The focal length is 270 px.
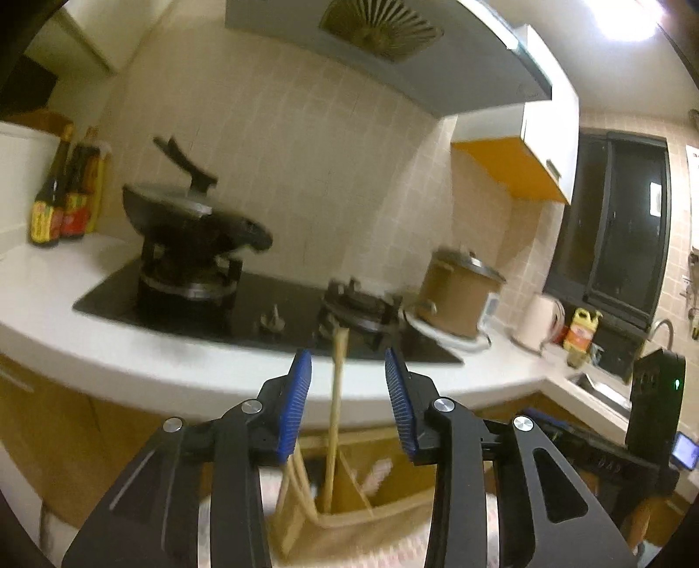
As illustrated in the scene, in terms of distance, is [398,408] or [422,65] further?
[422,65]

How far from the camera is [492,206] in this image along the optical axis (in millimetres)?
1112

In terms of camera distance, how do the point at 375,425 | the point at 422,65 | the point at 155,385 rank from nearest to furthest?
the point at 155,385 < the point at 375,425 < the point at 422,65

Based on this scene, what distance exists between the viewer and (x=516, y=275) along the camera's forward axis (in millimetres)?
1123

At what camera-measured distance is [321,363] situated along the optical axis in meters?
0.363

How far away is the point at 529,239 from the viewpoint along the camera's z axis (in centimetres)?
107.9

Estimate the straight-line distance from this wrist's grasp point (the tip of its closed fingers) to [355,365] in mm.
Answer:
276

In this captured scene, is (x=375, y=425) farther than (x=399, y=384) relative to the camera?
Yes

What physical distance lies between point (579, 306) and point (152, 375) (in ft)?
5.421

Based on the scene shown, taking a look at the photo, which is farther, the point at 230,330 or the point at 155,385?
the point at 230,330

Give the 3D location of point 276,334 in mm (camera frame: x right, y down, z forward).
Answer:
(-110, 69, 396)

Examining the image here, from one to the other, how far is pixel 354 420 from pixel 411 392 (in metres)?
0.281

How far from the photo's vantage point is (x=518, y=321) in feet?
3.567

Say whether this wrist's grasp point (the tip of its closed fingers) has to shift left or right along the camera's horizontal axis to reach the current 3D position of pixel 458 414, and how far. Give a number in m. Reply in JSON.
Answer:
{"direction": "right", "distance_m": 0.033}

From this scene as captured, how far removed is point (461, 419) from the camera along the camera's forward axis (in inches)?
2.68

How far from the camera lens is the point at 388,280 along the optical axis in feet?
3.300

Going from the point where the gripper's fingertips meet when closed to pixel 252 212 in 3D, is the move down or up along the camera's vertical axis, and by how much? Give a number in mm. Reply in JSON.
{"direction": "up", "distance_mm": 264}

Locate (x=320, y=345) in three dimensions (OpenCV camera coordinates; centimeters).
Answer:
(-4.5, 8.8, 41.4)

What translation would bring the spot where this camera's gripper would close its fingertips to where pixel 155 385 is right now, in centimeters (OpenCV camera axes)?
(-19.7, 6.3, 7.9)

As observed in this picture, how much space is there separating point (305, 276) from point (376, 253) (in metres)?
0.267

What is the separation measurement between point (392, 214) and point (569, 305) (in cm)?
111.1

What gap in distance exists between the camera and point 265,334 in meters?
0.381

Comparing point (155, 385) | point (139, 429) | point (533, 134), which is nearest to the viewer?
point (155, 385)

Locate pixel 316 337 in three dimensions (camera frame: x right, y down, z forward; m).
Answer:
(-0.054, 0.079, 0.437)

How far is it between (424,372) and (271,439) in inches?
16.59

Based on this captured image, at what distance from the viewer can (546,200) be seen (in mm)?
1002

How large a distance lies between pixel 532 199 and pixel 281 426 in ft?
4.800
